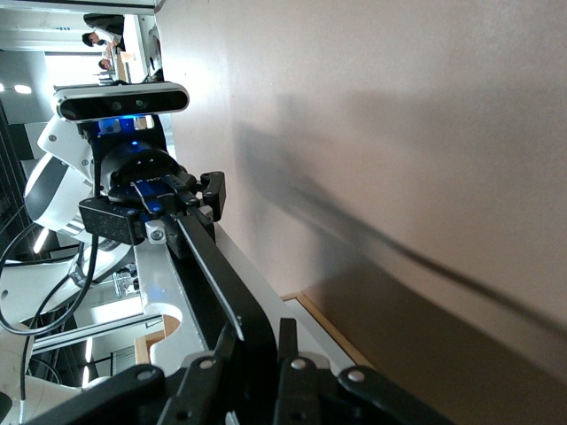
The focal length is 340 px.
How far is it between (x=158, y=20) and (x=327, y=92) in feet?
3.517

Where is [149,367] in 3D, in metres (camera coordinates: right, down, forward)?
(-0.046, 0.051, 0.114)

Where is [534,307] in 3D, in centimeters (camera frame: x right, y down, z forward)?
(12.9, 4.8, 17.5)

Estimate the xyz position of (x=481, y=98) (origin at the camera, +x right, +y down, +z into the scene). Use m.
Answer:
(0.104, -0.061, 0.180)

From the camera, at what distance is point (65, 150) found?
1.129 ft

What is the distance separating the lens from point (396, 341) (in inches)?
11.29

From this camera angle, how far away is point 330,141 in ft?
1.064

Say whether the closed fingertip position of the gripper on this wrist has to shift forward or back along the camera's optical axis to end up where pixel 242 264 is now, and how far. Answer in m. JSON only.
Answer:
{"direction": "forward", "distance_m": 0.093}

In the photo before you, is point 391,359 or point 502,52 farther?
point 391,359

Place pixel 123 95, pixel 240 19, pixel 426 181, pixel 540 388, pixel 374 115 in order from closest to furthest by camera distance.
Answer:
1. pixel 540 388
2. pixel 426 181
3. pixel 374 115
4. pixel 123 95
5. pixel 240 19

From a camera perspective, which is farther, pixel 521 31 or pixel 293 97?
pixel 293 97

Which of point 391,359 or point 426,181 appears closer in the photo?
point 426,181

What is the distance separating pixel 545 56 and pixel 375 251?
0.179 m

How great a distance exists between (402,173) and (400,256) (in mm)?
64

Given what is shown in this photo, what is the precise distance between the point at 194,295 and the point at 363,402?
125 mm

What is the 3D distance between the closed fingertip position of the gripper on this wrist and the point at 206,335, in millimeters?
30

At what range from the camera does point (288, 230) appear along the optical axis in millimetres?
456

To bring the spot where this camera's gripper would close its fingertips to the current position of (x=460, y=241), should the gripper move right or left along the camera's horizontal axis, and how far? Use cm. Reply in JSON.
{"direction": "right", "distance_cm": 11.8}

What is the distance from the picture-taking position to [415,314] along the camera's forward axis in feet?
0.849

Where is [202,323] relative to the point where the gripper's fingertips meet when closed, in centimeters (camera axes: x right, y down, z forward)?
(-3.3, -0.2, 1.6)

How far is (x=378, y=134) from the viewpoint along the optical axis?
260 mm

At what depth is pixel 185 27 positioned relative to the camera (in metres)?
0.776

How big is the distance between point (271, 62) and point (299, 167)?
0.132 metres

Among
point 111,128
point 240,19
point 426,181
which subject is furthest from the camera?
point 240,19

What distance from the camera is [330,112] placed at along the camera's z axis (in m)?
0.314

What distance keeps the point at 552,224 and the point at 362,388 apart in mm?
127

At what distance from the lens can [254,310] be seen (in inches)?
5.51
